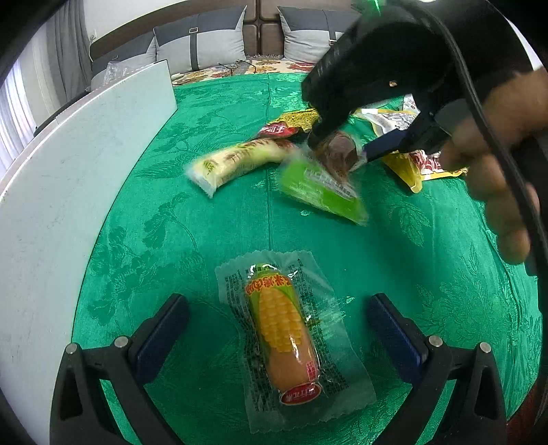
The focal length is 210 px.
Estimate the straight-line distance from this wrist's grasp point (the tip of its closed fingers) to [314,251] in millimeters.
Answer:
34

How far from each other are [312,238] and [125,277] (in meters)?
0.13

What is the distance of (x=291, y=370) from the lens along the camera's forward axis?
0.248ft

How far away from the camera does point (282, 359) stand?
7.8 cm

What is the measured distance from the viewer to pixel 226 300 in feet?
0.37

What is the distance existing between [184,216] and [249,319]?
0.09m

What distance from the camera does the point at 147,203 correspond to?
159 millimetres

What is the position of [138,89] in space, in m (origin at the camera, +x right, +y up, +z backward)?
(-0.168, 0.177, -0.167)

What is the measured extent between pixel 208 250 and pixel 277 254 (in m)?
0.04

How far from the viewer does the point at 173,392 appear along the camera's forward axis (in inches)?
3.15

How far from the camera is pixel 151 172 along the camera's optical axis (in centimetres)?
18.5

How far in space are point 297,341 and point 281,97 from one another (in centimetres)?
34.6

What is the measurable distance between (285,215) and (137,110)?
0.22 metres

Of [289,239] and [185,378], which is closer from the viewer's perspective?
[185,378]

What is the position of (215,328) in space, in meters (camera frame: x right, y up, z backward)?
(-0.033, -0.051, -0.104)

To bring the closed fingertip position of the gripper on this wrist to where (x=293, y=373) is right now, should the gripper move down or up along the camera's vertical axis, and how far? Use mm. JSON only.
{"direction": "down", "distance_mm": 23}

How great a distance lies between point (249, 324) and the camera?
0.11 m

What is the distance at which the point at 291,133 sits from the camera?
0.623ft

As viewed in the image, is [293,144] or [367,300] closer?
[367,300]

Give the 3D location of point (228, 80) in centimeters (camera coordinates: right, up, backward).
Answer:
(-11.4, 36.2, -38.8)

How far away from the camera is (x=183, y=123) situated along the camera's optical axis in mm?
252

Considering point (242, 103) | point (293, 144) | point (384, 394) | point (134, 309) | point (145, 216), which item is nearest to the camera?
point (384, 394)

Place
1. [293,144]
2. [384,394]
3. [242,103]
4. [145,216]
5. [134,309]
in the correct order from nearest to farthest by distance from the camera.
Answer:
[384,394] < [134,309] < [145,216] < [293,144] < [242,103]

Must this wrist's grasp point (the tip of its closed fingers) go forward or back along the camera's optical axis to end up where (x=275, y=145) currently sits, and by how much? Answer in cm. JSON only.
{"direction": "forward", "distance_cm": 4.3}

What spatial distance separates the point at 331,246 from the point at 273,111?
8.65 inches

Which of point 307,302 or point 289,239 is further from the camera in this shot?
point 289,239

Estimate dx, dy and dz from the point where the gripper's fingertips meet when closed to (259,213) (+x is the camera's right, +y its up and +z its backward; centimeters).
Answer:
(-1.2, 5.0, -1.9)
